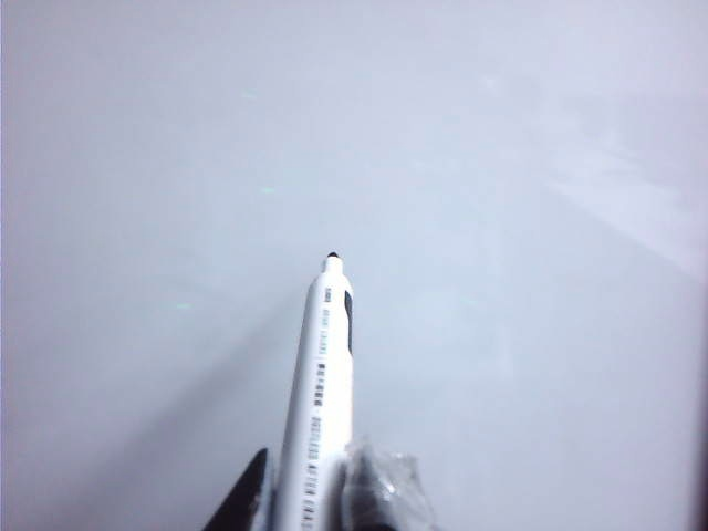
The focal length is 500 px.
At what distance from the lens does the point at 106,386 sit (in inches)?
9.35

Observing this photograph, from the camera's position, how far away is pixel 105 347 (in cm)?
24.1

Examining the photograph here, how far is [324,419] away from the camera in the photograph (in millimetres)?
113

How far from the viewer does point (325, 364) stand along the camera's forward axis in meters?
0.128

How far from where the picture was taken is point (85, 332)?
0.796 ft

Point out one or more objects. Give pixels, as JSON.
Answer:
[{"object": "board", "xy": [498, 166]}, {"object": "marker pen", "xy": [324, 376]}]
